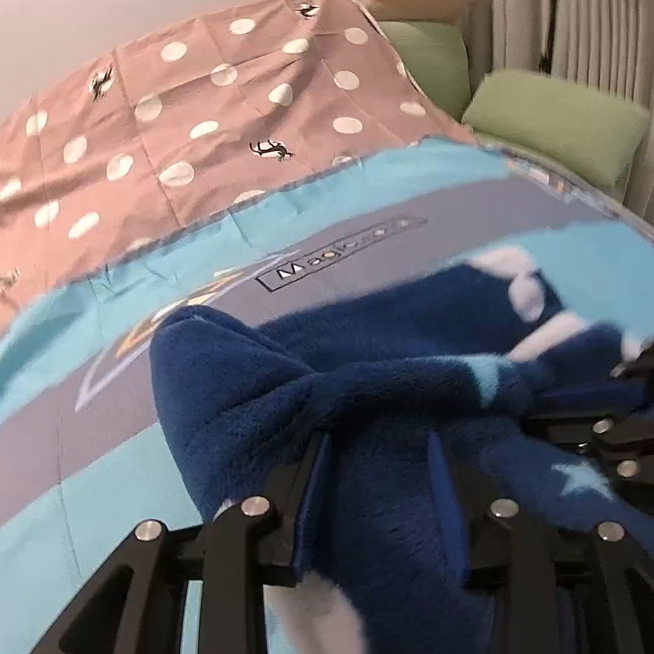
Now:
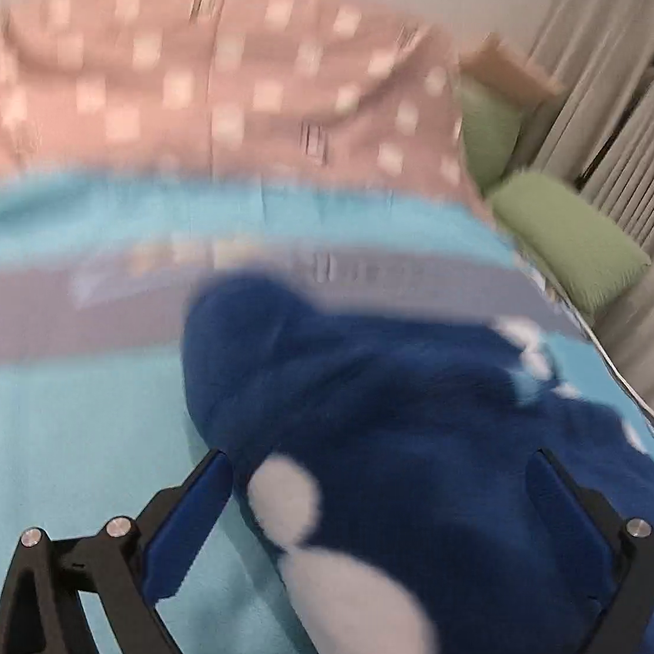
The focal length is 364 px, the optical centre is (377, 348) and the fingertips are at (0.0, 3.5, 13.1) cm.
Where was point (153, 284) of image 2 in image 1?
[135, 356]
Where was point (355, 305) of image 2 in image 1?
[325, 293]
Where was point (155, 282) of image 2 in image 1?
[137, 354]
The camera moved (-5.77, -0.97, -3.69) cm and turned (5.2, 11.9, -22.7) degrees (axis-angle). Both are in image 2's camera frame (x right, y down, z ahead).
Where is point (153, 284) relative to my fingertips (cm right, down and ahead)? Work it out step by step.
In image 1: (135, 356)
Lens distortion: too large to triangulate
Depth by eye ≈ 24.5 cm
Right of the camera ≈ -17.8 cm
Down from the camera ≈ -5.0 cm
Offset = (right, down, depth) − fingertips = (-17.8, -5.0, 24.5) − (0.0, 3.5, 13.1) = (-17.8, -8.5, 11.4) cm
Between the fingers? no
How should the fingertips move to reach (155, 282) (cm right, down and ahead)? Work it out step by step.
In image 1: (137, 354)
Lens distortion: too large to triangulate
Depth by eye ≈ 24.8 cm
Right of the camera ≈ -17.7 cm
Down from the camera ≈ -5.2 cm
Offset = (right, down, depth) − fingertips = (-17.7, -5.2, 24.8) − (0.0, 3.5, 13.1) = (-17.7, -8.7, 11.7) cm
Between the fingers? no
